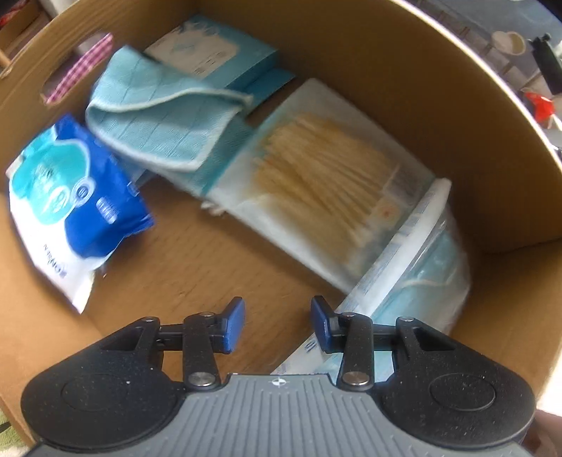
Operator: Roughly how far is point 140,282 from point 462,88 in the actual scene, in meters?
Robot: 0.221m
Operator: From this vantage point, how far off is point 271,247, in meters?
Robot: 0.162m
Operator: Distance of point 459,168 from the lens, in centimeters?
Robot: 14.5cm
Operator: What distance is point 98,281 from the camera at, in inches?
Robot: 5.9in
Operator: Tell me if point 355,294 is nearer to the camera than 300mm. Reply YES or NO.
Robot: YES
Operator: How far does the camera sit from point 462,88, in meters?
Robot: 0.101m
